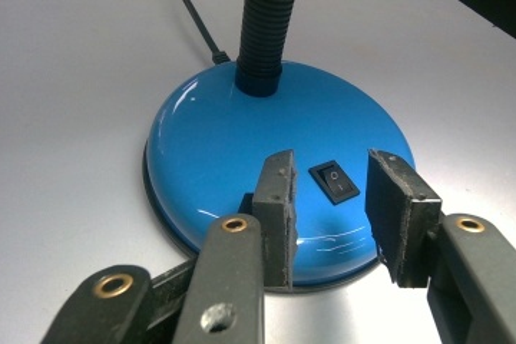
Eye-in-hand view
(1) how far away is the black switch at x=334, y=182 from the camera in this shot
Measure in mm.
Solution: approx. 139 millimetres
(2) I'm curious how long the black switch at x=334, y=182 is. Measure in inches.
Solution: approx. 0.8 inches
